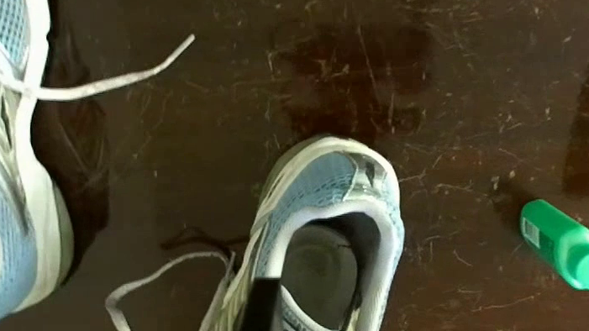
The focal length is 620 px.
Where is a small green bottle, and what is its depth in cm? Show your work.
Location: (563, 242)
Edges: (548, 263), (585, 227)
Size in the image = sqrt((585 - 548)^2 + (263 - 227)^2) = 52 px
Actual size ≈ 3.1 cm
Depth = focal length * actual size / size in the image = 620 * 3.1 / 52 = 37.0 cm
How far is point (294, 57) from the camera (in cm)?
39.7
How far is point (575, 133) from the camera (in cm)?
40.7
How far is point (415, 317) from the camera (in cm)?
44.0
